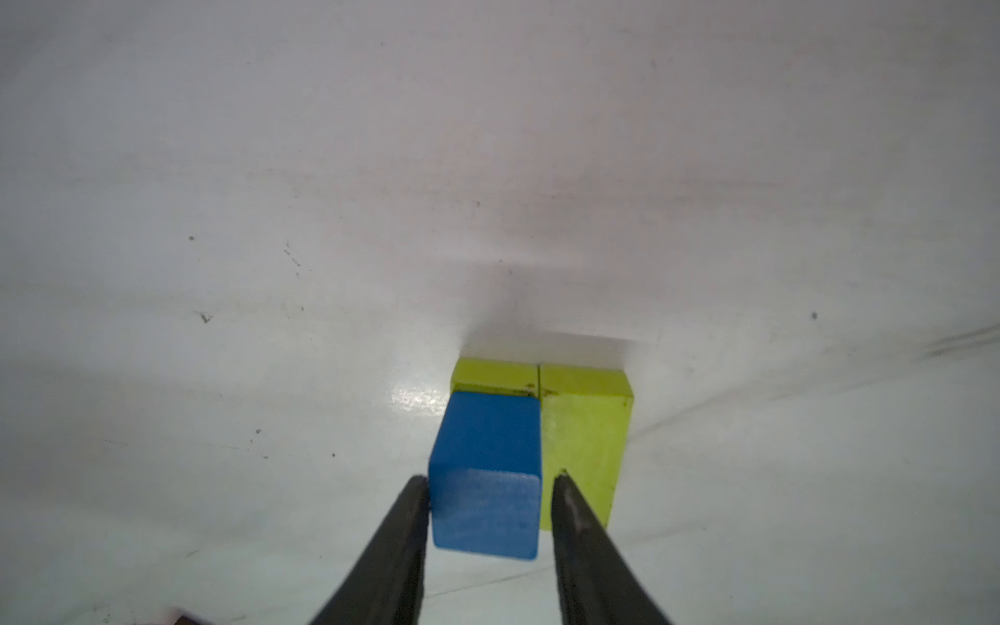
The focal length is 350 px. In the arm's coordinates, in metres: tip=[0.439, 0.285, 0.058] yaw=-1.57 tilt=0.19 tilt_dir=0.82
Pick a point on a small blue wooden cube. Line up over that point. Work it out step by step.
Small blue wooden cube: at (484, 474)
Spot straight below the gripper: (485, 497)
Error right in the picture ≈ 0.001 m
Error up in the picture ≈ 0.011 m
Picture right, in the arm's axes = (cos(yaw), sin(yaw)) = (cos(-1.57), sin(-1.57)) = (0.001, -1.000)
Picture up, in the arm's axes = (-sin(yaw), cos(yaw)) = (1.000, 0.001)
Move = error right × picture right + error up × picture up = 0.001 × (0.001, -1.000) + 0.011 × (1.000, 0.001) = (0.011, -0.001) m
New position = tip + move = (0.439, 0.285) + (0.011, -0.001) = (0.450, 0.284) m
Length of the move = √(0.011² + (-0.001)²) = 0.011 m
Lined up before moving (within 0.02 m)? 0.011 < 0.02, so yes
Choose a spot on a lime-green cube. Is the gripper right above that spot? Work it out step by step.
Lime-green cube: at (477, 376)
Spot straight below the gripper: (485, 497)
Error right in the picture ≈ -0.007 m
Error up in the picture ≈ 0.016 m
Picture right, in the arm's axes = (cos(yaw), sin(yaw)) = (cos(-1.57), sin(-1.57)) = (0.001, -1.000)
Picture up, in the arm's axes = (-sin(yaw), cos(yaw)) = (1.000, 0.001)
Move = error right × picture right + error up × picture up = -0.007 × (0.001, -1.000) + 0.016 × (1.000, 0.001) = (0.016, 0.007) m
New position = tip + move = (0.439, 0.285) + (0.016, 0.007) = (0.455, 0.292) m
Length of the move = √(0.016² + 0.007²) = 0.017 m
Lined up (within 0.02 m)? 0.017 < 0.02, so yes
